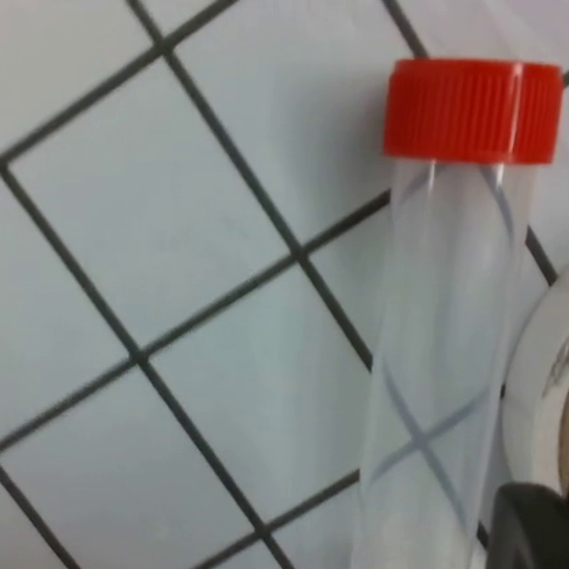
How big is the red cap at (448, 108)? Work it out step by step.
True size ~ 2.8 cm
Endpoints: (387, 104), (559, 116)
Size in the image = sqrt((559 - 387)**2 + (116 - 104)**2) = 172 px
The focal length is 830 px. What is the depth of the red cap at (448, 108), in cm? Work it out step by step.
Depth = focal length * true size / size in the image = 830 * 2.8 / 172 = 13.5 cm
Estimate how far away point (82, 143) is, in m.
0.167
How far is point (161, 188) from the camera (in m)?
0.168
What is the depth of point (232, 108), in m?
0.163
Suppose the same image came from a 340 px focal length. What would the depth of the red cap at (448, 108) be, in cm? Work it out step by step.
Depth = focal length * true size / size in the image = 340 * 2.8 / 172 = 5.5 cm
